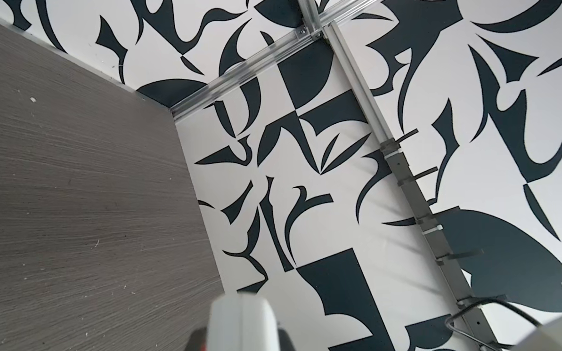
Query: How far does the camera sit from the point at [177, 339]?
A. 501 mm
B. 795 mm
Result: A. 501 mm
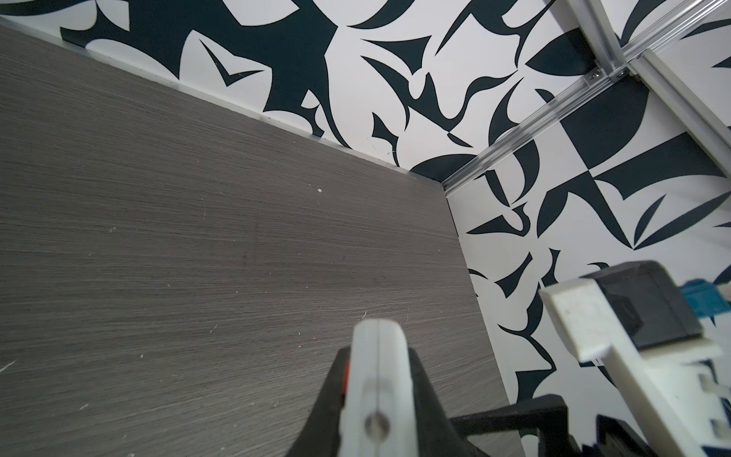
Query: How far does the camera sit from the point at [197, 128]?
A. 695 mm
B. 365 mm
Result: B. 365 mm
